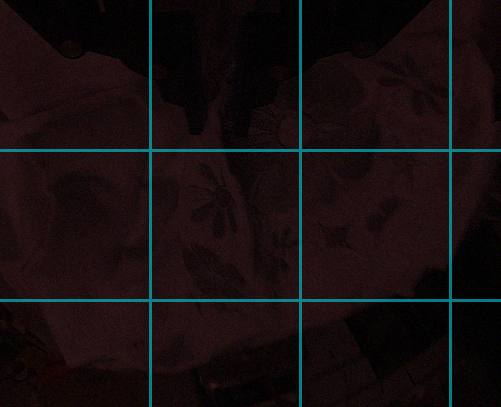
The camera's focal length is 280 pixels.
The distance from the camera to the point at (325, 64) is 13.6 cm.
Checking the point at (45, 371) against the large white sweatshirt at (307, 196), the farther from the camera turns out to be the point at (45, 371).
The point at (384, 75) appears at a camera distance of 14.2 cm.
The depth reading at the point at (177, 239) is 16.8 cm.
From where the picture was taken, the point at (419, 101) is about 14.8 cm away.
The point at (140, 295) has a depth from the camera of 18.4 cm.
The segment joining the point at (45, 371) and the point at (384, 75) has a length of 164.3 cm.
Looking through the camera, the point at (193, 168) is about 13.5 cm away.
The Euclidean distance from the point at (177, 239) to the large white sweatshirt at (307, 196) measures 8.7 cm.
